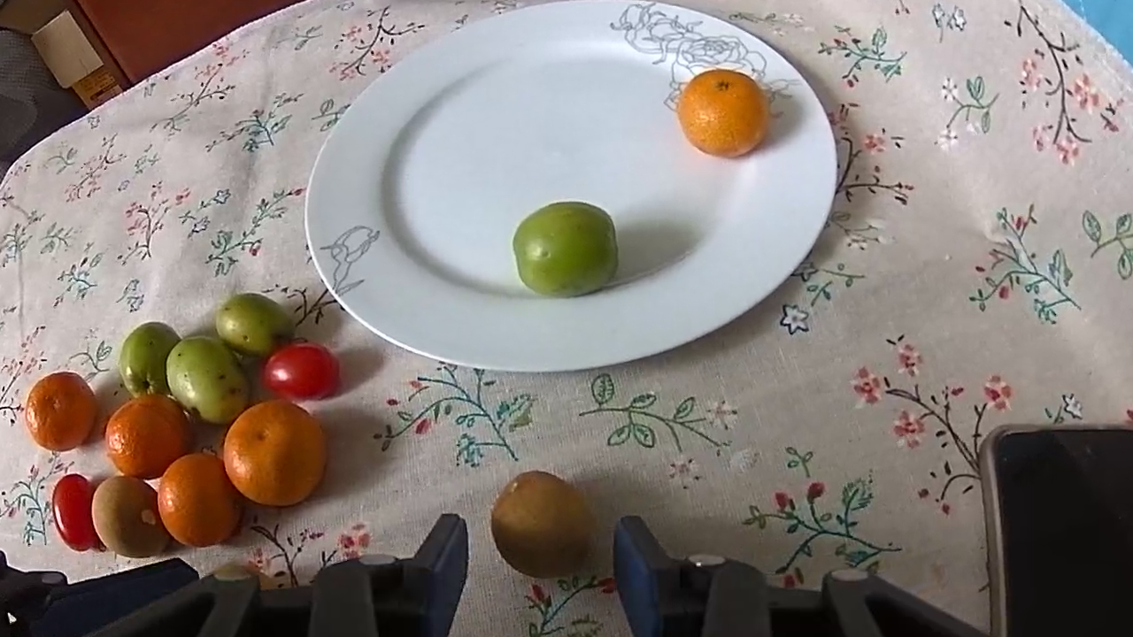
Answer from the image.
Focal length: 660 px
<question>I'd like to know the width of the green fruit near (567,250). Use cm.</question>
<answer>The green fruit near (567,250): about 3 cm.</answer>
<question>Camera distance of the white plate near (533,106) in cm?</question>
<answer>The camera is 27 cm from the white plate near (533,106).</answer>
<question>Given the cherry tomato near (302,370) and the dark phone near (1088,570), return the one closer to the camera.</question>
<answer>the dark phone</answer>
